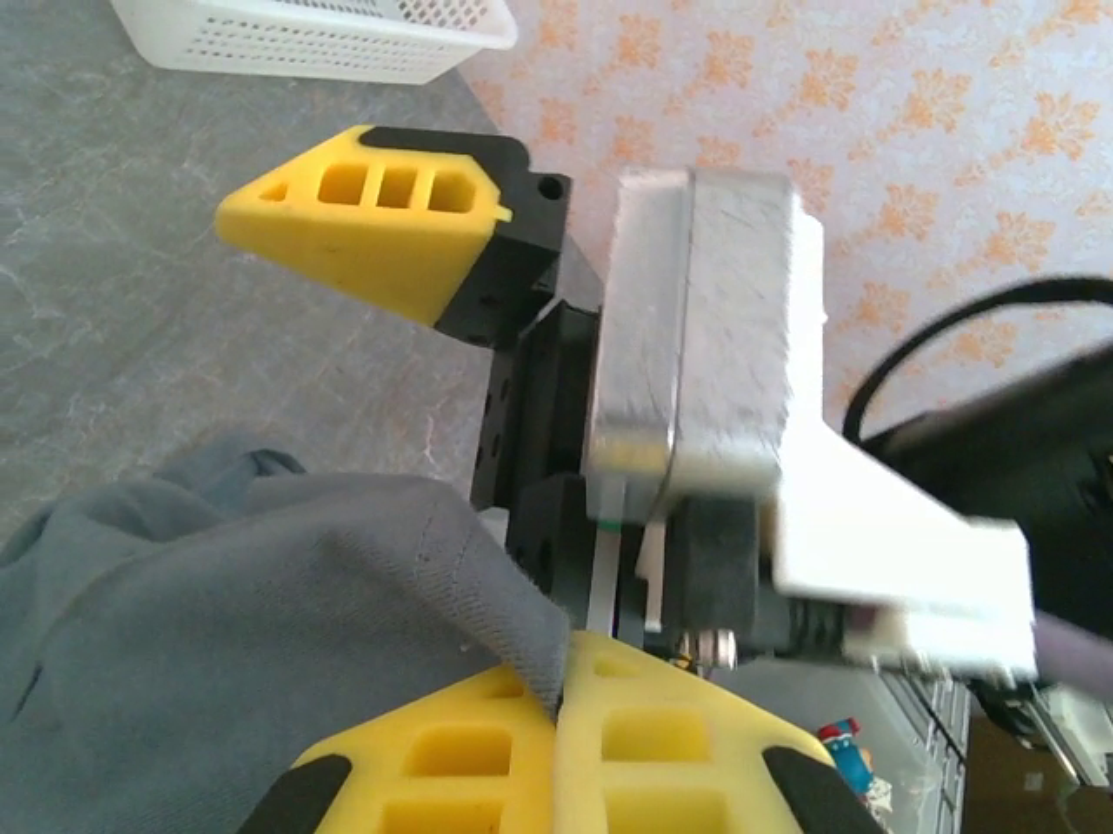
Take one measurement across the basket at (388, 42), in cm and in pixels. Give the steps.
True span ≈ 30.5 cm
Edges: (134, 42), (513, 42)
Span in pixels = 513 − 134 = 379 px
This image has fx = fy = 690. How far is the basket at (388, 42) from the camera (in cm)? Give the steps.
Distance from the camera = focal length × true span ÷ span in pixels = 690 × 30.5 ÷ 379 = 55.5 cm
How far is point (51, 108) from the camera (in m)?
0.429
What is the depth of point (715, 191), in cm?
8.4
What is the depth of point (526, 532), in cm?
14.5
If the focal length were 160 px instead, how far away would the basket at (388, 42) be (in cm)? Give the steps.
Distance from the camera = focal length × true span ÷ span in pixels = 160 × 30.5 ÷ 379 = 12.9 cm
